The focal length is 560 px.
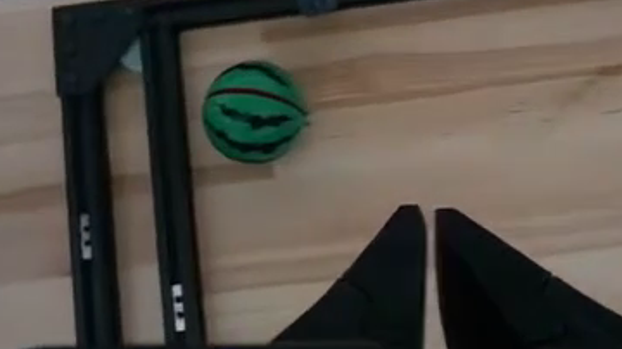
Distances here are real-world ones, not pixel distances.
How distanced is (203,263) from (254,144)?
99mm

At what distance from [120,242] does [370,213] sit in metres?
0.166

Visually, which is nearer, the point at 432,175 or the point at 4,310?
the point at 432,175

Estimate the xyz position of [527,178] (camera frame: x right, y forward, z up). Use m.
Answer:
(0.142, 0.353, -0.003)

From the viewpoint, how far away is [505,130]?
0.357 metres

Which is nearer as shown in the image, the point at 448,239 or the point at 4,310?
the point at 448,239

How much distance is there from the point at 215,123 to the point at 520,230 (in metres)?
0.203

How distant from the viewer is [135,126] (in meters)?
0.394

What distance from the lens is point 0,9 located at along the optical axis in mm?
407

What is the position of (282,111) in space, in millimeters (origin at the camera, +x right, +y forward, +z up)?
(-15, 326, 37)

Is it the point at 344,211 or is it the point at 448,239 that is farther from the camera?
the point at 344,211

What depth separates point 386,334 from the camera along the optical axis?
6.1 cm

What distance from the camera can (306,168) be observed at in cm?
37.4

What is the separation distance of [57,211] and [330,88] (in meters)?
0.199

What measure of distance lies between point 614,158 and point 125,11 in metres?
0.333

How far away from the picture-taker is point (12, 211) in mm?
400

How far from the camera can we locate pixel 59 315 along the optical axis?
1.284 feet

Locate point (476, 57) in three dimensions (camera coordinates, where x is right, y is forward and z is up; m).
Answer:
(0.111, 0.362, 0.078)

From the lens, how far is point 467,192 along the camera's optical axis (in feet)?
1.175

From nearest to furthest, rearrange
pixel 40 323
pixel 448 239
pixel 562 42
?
pixel 448 239 < pixel 562 42 < pixel 40 323

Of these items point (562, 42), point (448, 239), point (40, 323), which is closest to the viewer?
point (448, 239)

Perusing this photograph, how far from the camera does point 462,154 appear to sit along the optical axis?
360mm

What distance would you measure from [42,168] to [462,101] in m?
0.285
